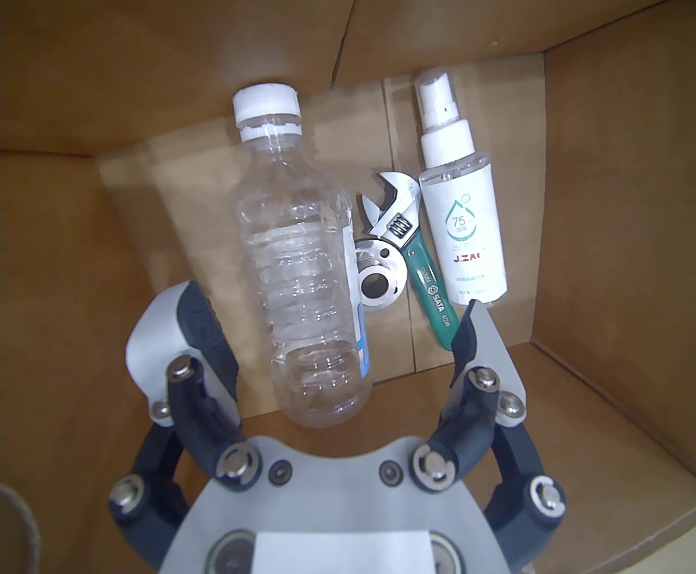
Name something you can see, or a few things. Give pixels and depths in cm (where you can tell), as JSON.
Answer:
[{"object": "wrench", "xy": [412, 250], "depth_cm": 17.8}, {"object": "clear bottle", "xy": [299, 245]}, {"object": "box", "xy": [598, 218], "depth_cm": 14.6}]

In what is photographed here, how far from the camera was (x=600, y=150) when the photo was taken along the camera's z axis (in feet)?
0.438

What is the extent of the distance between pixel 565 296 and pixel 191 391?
23.7cm

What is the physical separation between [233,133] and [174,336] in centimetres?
11.8

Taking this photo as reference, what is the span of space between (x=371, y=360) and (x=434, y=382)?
0.184 feet

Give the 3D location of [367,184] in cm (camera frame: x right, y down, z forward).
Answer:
(1.8, -6.6, 16.1)

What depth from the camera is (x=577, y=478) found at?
135 mm

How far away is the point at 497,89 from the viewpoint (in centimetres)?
14.9

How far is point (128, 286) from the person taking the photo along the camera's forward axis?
0.503 ft

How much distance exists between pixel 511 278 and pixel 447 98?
0.139 meters

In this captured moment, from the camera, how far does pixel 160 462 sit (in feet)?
0.239

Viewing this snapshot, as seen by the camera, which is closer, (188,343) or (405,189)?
(188,343)

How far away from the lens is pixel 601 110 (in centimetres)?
12.5

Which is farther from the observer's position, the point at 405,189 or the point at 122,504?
the point at 405,189

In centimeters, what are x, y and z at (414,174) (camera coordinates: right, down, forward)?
(4.8, -7.4, 16.3)

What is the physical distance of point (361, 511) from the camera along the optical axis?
0.165 feet

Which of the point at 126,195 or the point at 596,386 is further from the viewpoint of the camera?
the point at 596,386

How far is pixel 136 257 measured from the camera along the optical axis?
0.528 ft
